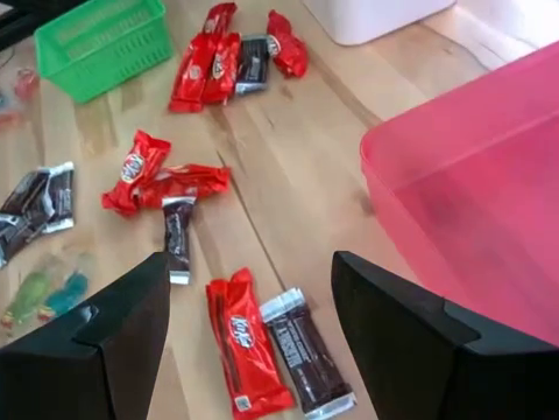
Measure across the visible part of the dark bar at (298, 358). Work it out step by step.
True size ≈ 2.8 cm
Opposite edges: (284, 365), (325, 346)
Size in the image = √((325 - 284)² + (365 - 346)²) = 45 px
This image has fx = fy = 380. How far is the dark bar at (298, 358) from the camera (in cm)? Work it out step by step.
Depth = focal length × true size / size in the image = 380 × 2.8 / 45 = 23.6 cm
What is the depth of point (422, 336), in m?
0.07
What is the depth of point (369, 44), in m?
0.36
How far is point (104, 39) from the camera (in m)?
0.49
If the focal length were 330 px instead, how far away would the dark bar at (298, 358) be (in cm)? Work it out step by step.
Depth = focal length × true size / size in the image = 330 × 2.8 / 45 = 20.5 cm
